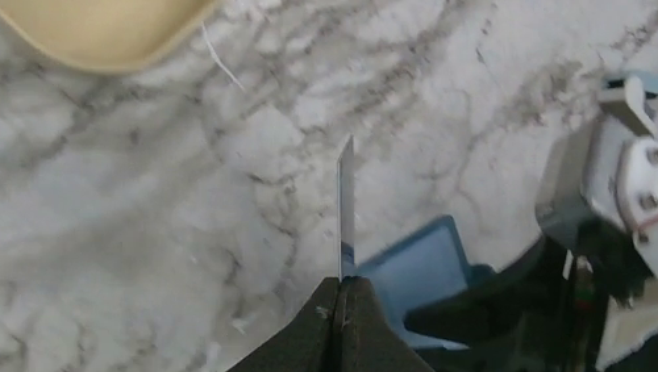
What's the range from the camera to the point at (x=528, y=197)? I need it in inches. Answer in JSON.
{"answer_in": 16.3}
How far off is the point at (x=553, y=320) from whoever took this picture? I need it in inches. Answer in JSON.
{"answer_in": 8.0}
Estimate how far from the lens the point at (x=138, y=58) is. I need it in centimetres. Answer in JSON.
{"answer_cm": 25.9}
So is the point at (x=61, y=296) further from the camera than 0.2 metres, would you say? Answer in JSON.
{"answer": true}
